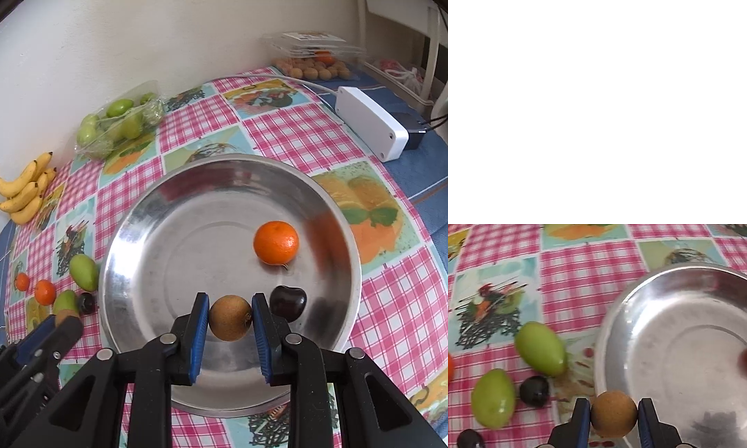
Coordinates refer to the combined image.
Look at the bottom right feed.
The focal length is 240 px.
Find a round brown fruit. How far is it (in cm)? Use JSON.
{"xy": [613, 414], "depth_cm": 11.2}
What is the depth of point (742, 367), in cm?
22.0
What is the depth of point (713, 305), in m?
0.250
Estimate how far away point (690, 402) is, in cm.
20.3
